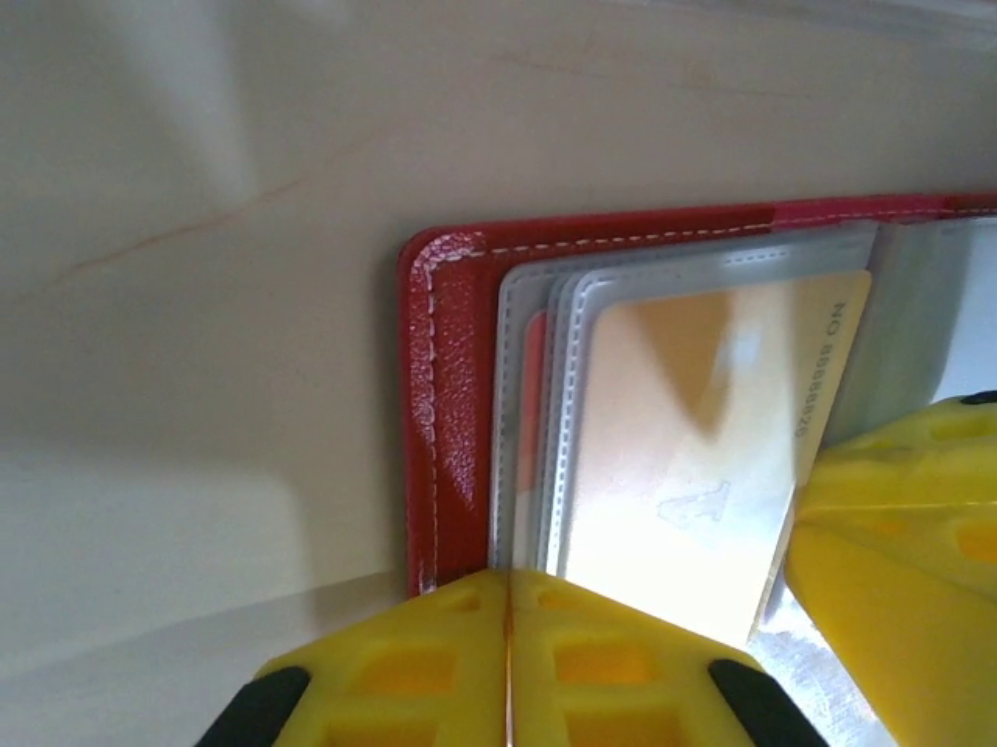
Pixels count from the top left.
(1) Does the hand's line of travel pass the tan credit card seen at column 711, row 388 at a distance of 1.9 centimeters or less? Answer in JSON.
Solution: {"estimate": false}
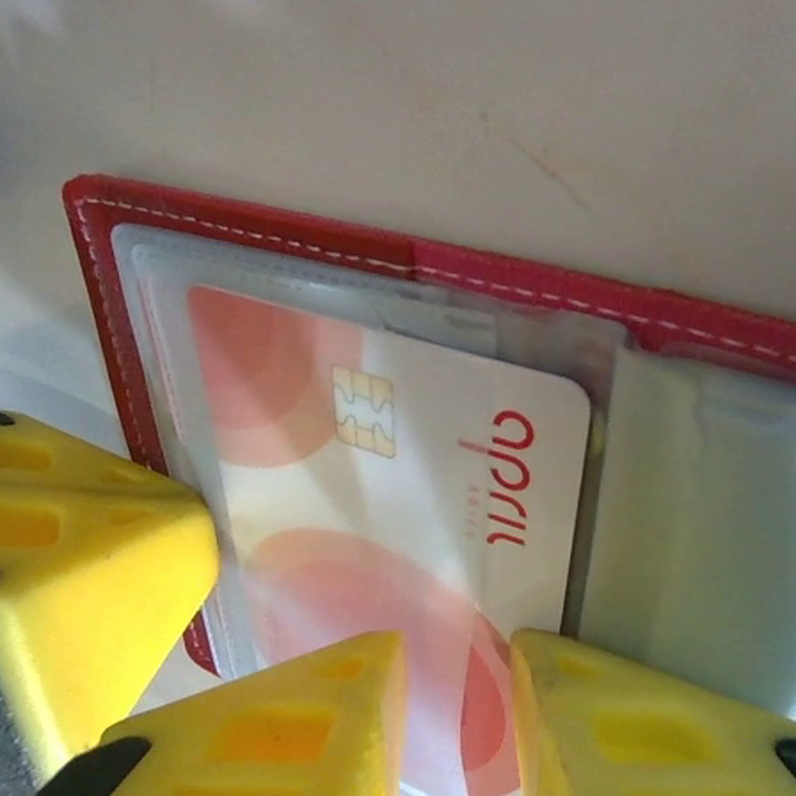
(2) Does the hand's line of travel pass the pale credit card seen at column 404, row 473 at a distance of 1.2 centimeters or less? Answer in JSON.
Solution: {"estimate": false}
